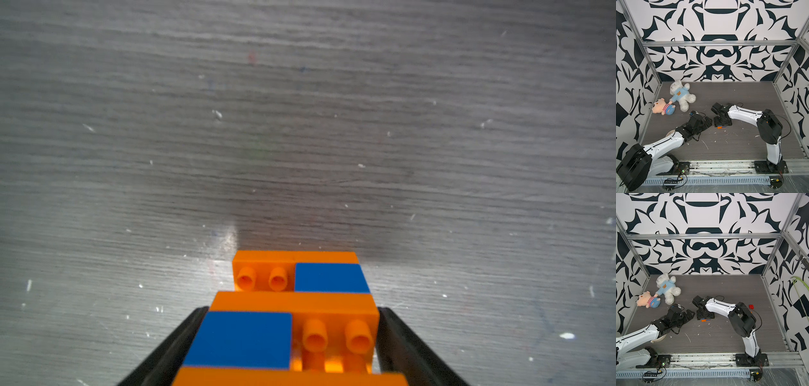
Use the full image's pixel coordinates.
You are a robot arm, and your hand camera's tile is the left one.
> From the tips of the fingers, how far is it to the orange-and-blue lego at (293, 301) (inches)?
0.7 inches
